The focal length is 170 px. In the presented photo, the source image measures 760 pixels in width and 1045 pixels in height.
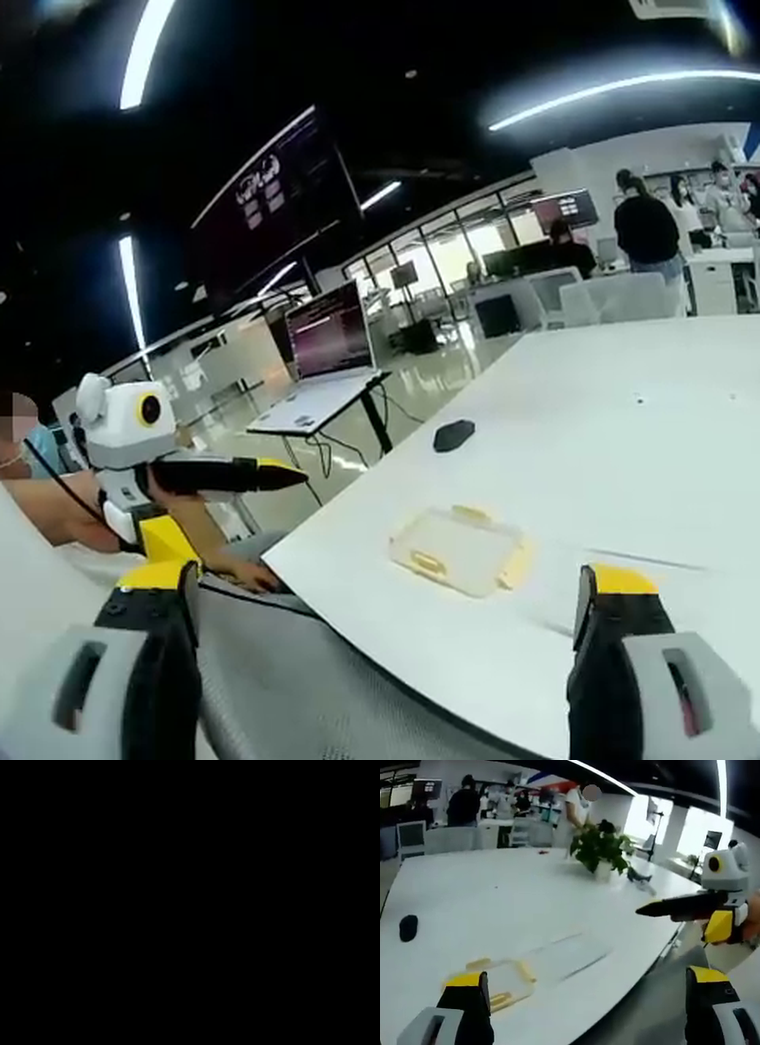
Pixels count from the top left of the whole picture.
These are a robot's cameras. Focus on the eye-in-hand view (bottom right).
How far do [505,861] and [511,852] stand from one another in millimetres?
202

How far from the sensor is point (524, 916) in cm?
53.9

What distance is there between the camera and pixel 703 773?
7.163 feet

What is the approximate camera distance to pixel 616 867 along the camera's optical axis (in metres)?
0.92

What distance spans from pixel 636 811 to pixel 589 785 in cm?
457.7

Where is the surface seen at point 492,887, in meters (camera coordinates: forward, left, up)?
(0.653, 0.316, 0.055)

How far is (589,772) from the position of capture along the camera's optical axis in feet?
15.38

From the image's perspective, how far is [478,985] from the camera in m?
0.08

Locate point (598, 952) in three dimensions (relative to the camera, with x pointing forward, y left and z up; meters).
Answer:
(0.458, -0.076, -0.137)

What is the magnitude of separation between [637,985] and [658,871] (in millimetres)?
1485

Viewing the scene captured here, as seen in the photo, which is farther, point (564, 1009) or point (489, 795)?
point (489, 795)

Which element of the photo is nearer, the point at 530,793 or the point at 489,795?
the point at 489,795

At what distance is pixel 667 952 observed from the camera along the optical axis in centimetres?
55.2

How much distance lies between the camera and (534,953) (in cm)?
41.2

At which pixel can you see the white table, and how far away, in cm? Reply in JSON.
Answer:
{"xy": [510, 900], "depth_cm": 60.1}

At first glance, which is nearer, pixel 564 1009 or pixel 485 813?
pixel 564 1009

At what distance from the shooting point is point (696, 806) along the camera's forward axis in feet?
12.25

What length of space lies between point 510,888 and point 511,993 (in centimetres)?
46.5
